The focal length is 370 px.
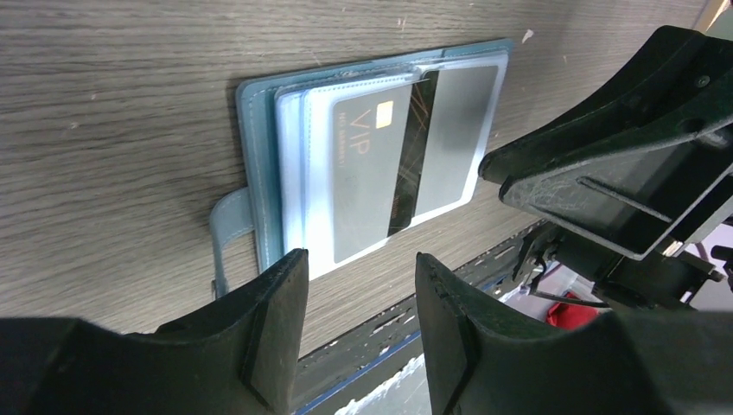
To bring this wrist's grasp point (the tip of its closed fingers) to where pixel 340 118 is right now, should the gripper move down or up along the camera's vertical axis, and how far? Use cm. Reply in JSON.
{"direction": "up", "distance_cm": 5.3}

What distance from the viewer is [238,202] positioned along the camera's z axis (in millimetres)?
144

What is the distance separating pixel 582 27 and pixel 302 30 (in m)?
0.223

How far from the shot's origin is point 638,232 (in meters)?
0.181

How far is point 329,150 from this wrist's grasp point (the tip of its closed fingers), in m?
0.043

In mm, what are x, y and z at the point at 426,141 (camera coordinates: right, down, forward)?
(31, -35, 190)

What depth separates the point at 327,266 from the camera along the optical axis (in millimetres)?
188

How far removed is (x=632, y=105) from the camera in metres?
0.188

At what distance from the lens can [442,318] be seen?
0.093 m

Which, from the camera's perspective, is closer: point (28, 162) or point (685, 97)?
point (28, 162)

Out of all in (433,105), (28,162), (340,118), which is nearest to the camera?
(28,162)

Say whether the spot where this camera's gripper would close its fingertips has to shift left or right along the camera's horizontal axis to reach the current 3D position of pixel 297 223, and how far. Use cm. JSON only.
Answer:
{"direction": "left", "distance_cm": 2.6}

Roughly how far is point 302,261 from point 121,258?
6.1 centimetres

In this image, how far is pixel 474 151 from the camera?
225 mm

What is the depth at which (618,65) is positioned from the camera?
33.4cm

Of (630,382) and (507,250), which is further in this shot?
(507,250)

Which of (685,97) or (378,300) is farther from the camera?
(378,300)

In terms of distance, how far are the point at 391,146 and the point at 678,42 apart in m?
0.150

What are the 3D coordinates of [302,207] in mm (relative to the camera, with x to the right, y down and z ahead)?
(-26, -1, 155)

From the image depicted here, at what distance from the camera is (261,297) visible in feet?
0.303

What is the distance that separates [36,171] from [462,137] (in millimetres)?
183

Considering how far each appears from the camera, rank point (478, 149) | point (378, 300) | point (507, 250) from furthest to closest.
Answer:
point (507, 250) → point (378, 300) → point (478, 149)

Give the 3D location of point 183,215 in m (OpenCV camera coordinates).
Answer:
(-0.066, 0.002, 0.134)

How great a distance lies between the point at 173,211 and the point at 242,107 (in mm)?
44

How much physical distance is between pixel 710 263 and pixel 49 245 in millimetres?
512

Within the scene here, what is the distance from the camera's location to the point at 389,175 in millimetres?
181

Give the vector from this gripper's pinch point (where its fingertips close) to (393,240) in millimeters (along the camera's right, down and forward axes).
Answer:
(20, 2, 87)
